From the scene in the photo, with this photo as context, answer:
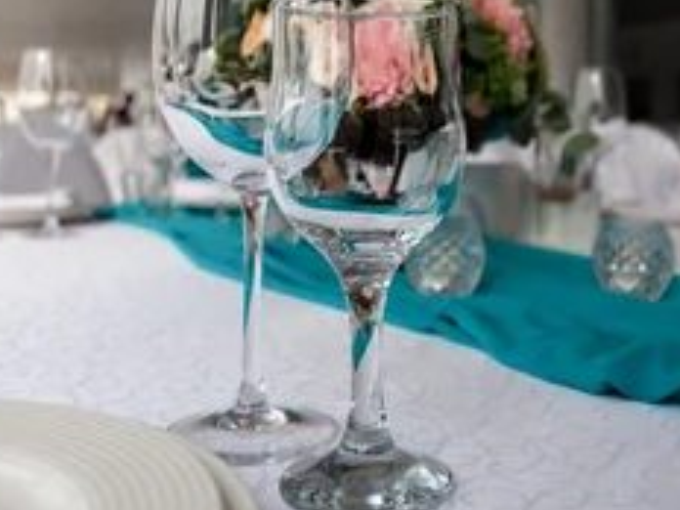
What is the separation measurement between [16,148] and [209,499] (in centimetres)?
206

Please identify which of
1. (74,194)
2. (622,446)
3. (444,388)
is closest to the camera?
(622,446)

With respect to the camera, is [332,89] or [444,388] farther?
[444,388]

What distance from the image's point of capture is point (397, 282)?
3.21 ft

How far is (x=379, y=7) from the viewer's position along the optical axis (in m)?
0.42

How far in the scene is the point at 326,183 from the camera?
1.44ft

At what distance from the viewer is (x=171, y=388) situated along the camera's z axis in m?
0.65

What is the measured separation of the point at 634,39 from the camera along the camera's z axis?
21.6 meters

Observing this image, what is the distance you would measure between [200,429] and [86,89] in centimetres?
119

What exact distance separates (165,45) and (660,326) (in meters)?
0.46

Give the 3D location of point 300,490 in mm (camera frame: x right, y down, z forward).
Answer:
(-19, 107, 435)

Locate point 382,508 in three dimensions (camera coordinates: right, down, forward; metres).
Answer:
(0.02, 0.11, 0.42)

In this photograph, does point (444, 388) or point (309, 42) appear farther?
point (444, 388)

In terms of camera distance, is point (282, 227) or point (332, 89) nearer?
point (332, 89)

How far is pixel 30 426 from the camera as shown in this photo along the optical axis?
417mm

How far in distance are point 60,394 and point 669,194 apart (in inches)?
74.8

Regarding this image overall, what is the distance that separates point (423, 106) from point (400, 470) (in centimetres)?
17

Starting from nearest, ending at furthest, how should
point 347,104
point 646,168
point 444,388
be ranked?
point 347,104, point 444,388, point 646,168

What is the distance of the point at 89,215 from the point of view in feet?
5.68

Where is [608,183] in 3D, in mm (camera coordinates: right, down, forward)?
(637, -177, 2273)

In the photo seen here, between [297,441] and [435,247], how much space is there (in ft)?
1.33

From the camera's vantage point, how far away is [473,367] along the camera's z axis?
70 cm

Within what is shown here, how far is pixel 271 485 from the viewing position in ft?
1.49
